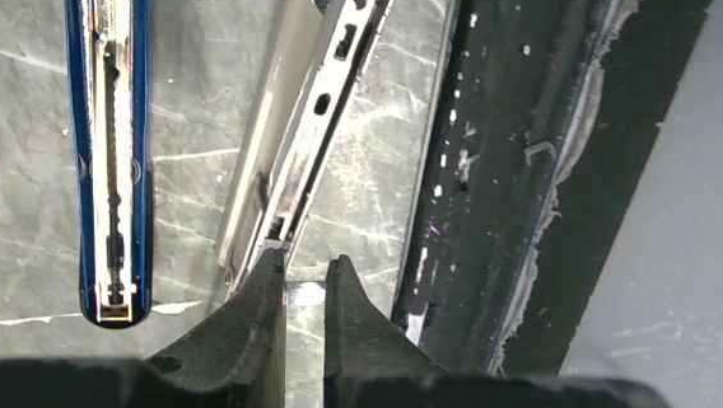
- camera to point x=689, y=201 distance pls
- ~12.5 in.
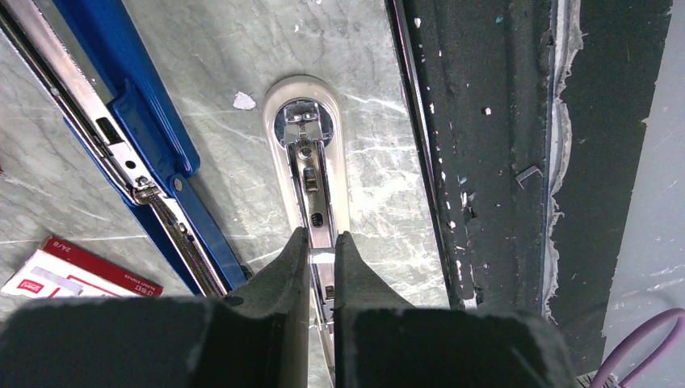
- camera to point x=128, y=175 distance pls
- ~5.7 in.
